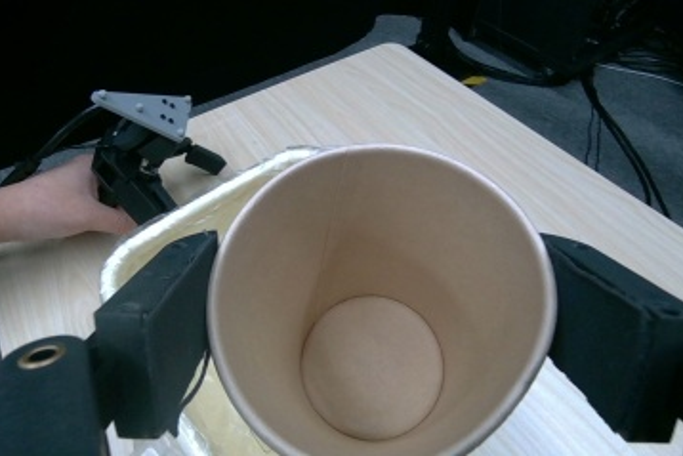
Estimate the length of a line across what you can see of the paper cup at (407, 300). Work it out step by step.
Physical span ≈ 6.8 cm
Edge pixels: (208, 300), (554, 300)
Span in the image = 554 − 208 = 346 px
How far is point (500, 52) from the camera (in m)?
1.790
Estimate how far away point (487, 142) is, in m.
0.507
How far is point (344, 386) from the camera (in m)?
0.142
